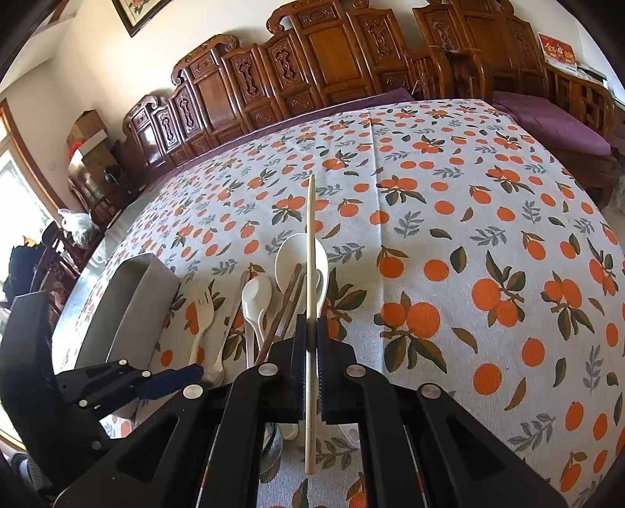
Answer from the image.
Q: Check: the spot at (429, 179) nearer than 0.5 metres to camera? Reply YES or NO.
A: YES.
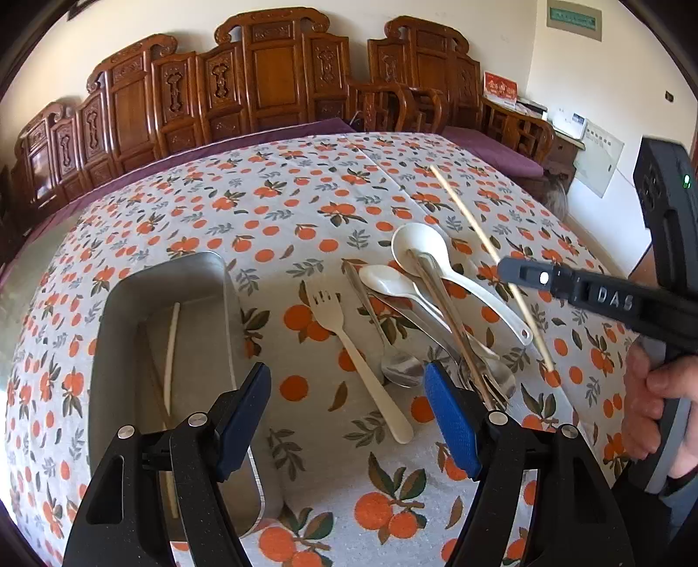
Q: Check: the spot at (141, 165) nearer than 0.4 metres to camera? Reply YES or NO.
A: NO.
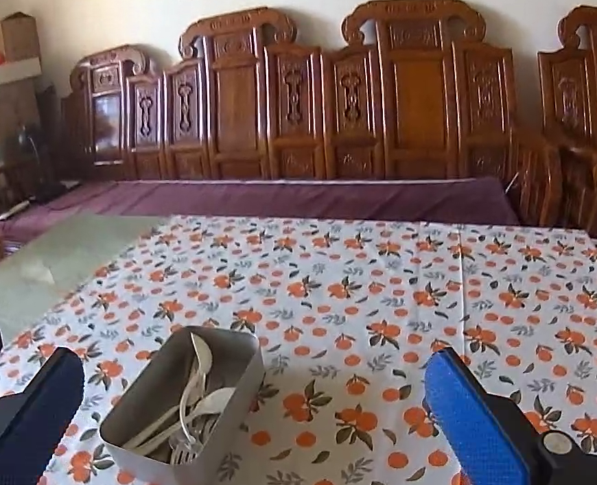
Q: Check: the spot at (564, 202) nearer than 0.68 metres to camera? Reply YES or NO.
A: NO.
